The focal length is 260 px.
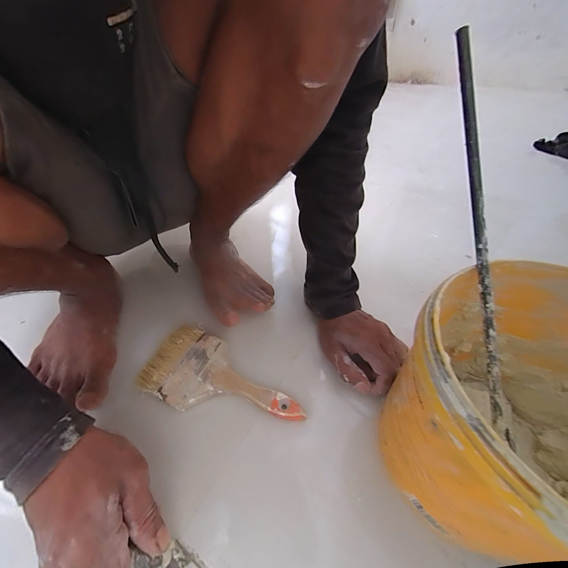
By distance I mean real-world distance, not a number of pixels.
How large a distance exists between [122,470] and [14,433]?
80 mm

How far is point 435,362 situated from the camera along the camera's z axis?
0.519 feet

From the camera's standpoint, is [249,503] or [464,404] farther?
[249,503]

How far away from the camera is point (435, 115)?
871 mm

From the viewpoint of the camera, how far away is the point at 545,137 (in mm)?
809

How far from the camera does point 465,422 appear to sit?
0.136 m

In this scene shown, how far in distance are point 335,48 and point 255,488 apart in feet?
1.188

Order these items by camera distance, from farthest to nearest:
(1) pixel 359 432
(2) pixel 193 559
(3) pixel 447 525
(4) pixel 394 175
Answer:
(4) pixel 394 175 > (1) pixel 359 432 > (2) pixel 193 559 > (3) pixel 447 525

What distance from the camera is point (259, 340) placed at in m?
0.386

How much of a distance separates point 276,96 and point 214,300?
11.27 inches

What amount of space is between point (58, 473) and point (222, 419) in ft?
0.487

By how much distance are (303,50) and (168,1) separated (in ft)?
0.309

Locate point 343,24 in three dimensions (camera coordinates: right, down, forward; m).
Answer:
(0.030, -0.130, 0.130)

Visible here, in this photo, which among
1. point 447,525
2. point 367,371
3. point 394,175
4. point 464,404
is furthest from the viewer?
point 394,175

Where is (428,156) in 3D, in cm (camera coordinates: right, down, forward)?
(45.0, -39.7, 81.1)

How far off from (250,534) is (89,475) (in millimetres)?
151

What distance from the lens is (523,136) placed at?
0.932 m

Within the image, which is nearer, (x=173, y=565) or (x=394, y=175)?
(x=173, y=565)

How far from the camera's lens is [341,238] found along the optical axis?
338mm

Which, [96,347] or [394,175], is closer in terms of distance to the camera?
[96,347]

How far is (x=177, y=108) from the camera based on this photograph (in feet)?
0.715

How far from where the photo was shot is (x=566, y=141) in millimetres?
749

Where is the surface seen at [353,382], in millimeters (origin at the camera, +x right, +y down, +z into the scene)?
(82, 116, 308)
